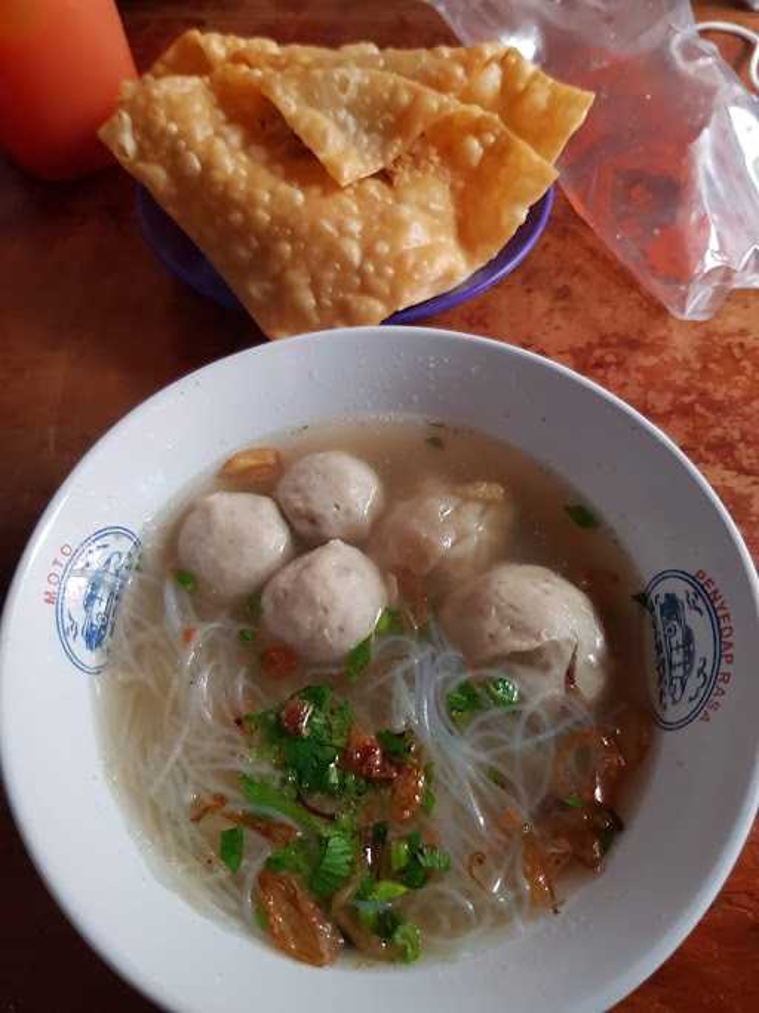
Jaw opening for the blue plate?
Answer:
10.9 cm
I'd like the distance from the camera to the cilantro leaf at pixel (332, 865).
Answer:
32.6 cm
Compute the depth of the crispy fried wonton chip at pixel (306, 206) in camera coordinates.
Answer:
39.3 cm
How big is the cilantro leaf at pixel (332, 865) along its longest side?
Answer:
1.6 cm
In the real world, how long is the chopped green celery leaf at pixel (277, 804)?
Answer:
2.3 cm
What size is the meatball at pixel (529, 626) along its longest edge?
Answer:
4.1 cm
